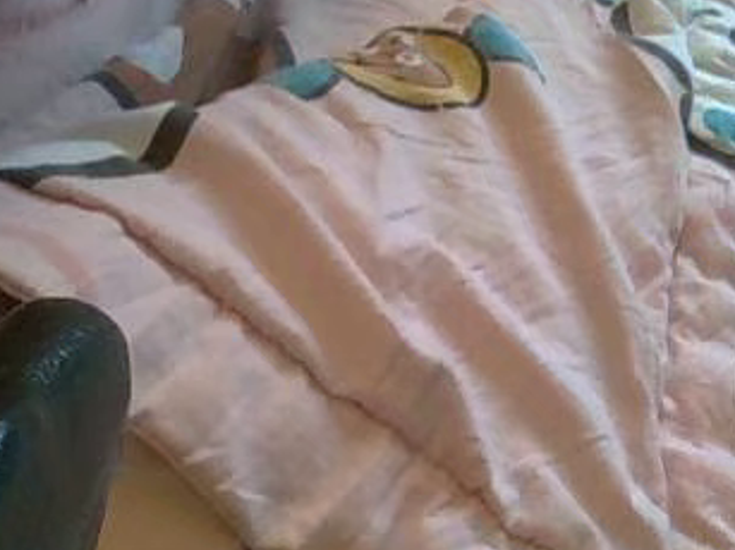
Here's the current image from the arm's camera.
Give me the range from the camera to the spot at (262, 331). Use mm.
289
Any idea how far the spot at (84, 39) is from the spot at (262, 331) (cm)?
16.3
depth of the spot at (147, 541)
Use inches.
10.1
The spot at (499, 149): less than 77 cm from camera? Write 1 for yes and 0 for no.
1
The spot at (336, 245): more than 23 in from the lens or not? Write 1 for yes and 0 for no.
0
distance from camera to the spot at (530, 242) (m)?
0.364
